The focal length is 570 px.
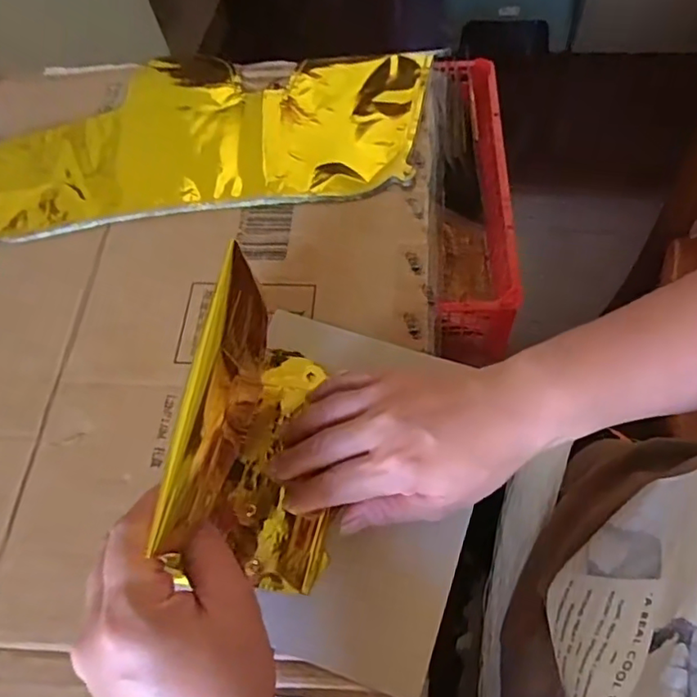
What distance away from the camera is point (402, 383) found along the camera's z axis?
30.9 centimetres

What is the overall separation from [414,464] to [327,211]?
23.5 cm

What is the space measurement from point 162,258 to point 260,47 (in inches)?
64.27

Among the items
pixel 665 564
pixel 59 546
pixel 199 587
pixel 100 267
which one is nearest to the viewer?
pixel 199 587

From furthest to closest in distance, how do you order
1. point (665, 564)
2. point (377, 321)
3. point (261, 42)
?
point (261, 42) > point (377, 321) > point (665, 564)

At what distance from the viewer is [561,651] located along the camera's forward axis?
32.3cm

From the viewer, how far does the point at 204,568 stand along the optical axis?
251 mm

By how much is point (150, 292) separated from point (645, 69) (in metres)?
1.765

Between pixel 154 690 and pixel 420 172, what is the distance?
38.3 cm

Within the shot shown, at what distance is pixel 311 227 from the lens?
0.442 m

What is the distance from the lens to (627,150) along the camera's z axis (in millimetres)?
1714

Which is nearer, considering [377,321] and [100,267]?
[377,321]

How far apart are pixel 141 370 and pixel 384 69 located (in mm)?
333

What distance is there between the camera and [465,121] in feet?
2.820

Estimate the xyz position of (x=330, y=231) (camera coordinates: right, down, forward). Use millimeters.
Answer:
(-13, -89, 439)

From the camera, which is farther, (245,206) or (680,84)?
(680,84)

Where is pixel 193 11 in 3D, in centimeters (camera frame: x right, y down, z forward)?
(-42.0, -92.7, 162.5)

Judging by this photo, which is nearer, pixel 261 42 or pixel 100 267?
pixel 100 267

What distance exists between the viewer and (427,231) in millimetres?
428

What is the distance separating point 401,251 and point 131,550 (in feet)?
0.896

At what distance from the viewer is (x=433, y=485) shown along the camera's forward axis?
0.941 ft

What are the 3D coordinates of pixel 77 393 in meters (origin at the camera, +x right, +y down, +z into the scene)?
(-0.178, 0.029, 0.393)

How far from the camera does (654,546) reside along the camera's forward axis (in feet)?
1.000
